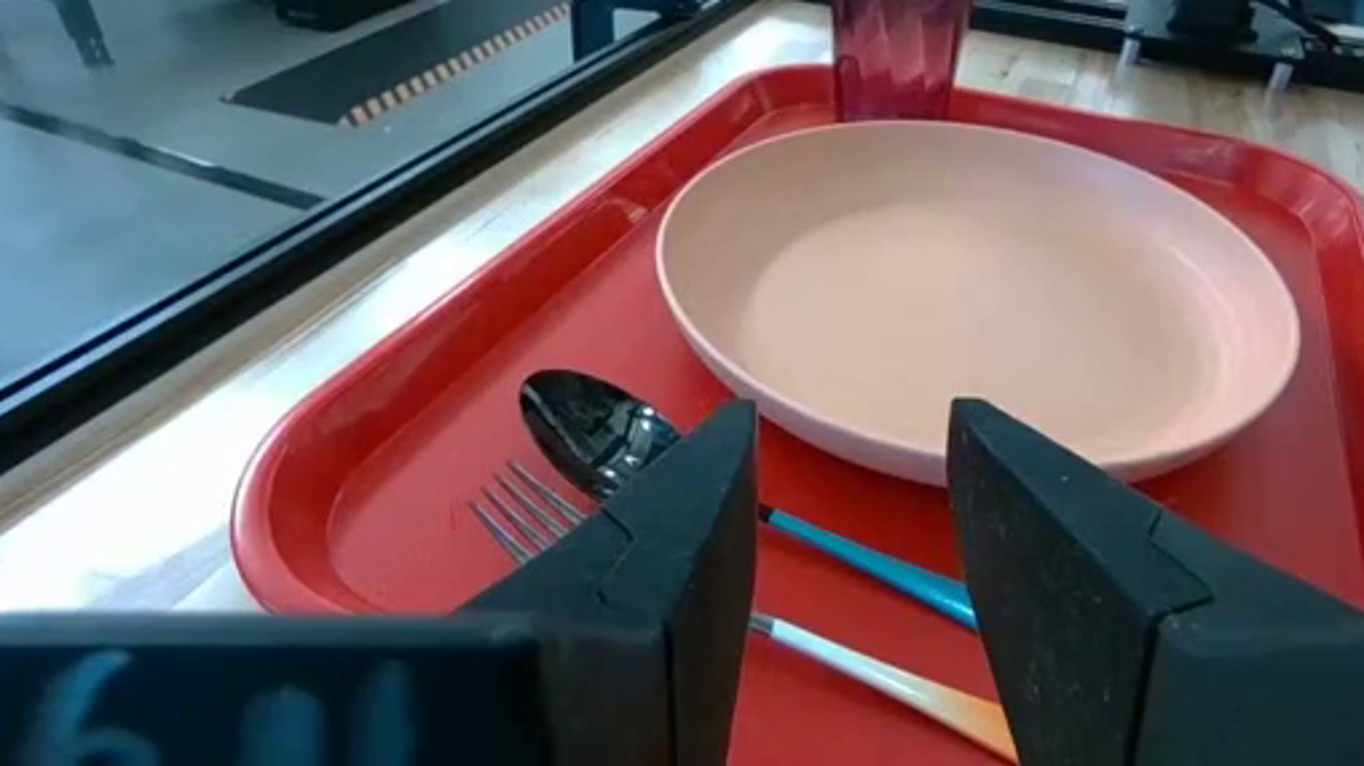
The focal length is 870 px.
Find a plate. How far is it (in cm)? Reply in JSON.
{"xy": [915, 266], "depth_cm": 39.7}
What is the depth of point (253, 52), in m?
2.856
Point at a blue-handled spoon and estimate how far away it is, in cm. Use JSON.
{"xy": [598, 432], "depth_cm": 27.7}
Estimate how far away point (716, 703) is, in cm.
7.5
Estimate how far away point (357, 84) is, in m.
2.660
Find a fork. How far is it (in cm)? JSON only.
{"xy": [531, 507], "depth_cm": 27.9}
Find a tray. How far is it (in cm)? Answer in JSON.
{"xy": [1325, 488], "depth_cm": 29.8}
